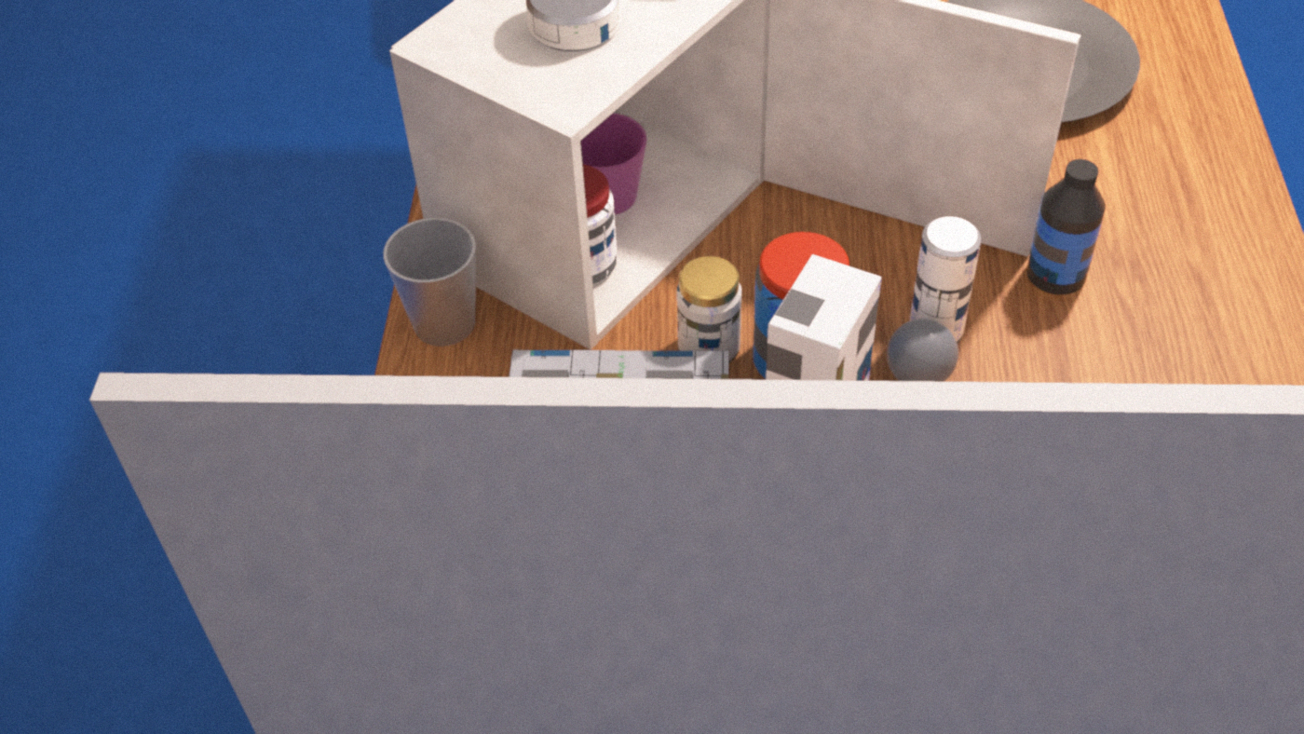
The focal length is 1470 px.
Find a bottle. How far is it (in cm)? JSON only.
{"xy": [1066, 231], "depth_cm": 141.2}
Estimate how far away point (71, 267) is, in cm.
288.5
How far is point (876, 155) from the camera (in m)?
1.503
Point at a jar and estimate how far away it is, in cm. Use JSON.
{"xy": [709, 306], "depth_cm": 135.6}
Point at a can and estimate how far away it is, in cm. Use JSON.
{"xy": [946, 273], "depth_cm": 134.8}
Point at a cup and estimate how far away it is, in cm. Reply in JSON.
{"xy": [433, 258], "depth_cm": 145.4}
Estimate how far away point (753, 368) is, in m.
1.424
